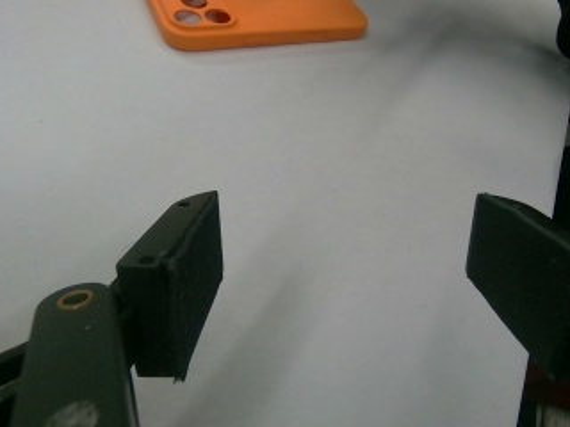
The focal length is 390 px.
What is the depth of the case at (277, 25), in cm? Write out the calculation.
Actual size: about 14.9 cm
Opposite edges: (157, 25), (367, 25)
Size in the image = 367 - 157 = 210 px
Depth = focal length * actual size / size in the image = 390 * 14.9 / 210 = 27.7 cm
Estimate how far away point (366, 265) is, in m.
0.184
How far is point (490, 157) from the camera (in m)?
0.253
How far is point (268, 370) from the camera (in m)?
0.147
